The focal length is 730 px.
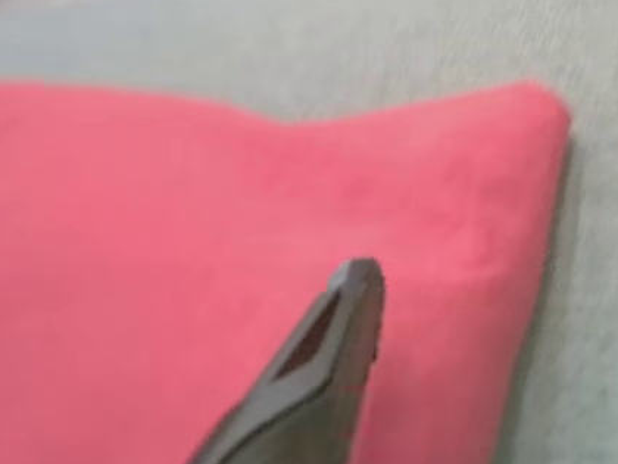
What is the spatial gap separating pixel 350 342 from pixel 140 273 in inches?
2.56

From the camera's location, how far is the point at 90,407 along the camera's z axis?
132 mm

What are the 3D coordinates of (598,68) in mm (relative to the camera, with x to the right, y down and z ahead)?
(76, -45, 183)

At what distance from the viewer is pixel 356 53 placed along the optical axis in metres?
0.245

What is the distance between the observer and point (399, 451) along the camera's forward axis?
0.110 m

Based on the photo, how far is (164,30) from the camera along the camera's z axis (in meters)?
0.336

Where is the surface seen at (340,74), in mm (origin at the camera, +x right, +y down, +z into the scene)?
(10, -51, 238)

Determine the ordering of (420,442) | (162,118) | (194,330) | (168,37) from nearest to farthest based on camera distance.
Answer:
(420,442) → (194,330) → (162,118) → (168,37)

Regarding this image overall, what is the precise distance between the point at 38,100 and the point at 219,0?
0.158m

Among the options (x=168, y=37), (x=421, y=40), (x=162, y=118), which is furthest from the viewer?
(x=168, y=37)

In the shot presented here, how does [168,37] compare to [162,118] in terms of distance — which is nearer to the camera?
[162,118]

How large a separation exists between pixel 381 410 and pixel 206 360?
0.105 ft

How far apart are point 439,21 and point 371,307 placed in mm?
162

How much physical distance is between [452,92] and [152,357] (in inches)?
4.41

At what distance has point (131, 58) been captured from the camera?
32.1 centimetres

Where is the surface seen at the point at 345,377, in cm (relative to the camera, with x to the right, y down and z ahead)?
(0.5, 1.8, 9.2)

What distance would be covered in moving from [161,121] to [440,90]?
0.074 m

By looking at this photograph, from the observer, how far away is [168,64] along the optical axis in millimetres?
301

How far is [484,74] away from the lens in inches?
8.02

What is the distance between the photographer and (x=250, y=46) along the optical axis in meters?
0.286

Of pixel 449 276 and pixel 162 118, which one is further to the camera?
pixel 162 118

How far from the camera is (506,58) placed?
0.675 feet
